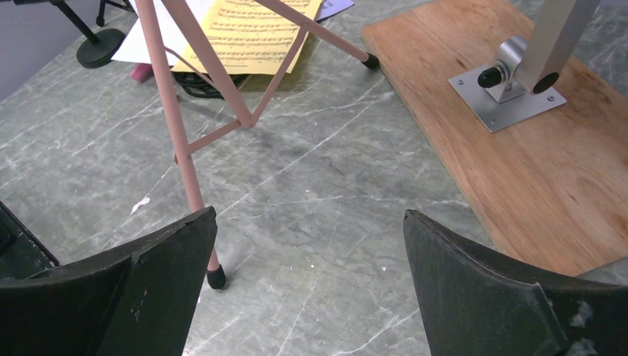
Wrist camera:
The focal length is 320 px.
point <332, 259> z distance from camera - 0.360m
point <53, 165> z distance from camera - 0.539m
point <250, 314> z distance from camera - 0.349m
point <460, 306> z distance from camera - 0.089m
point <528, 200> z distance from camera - 0.336m
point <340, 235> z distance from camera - 0.373m
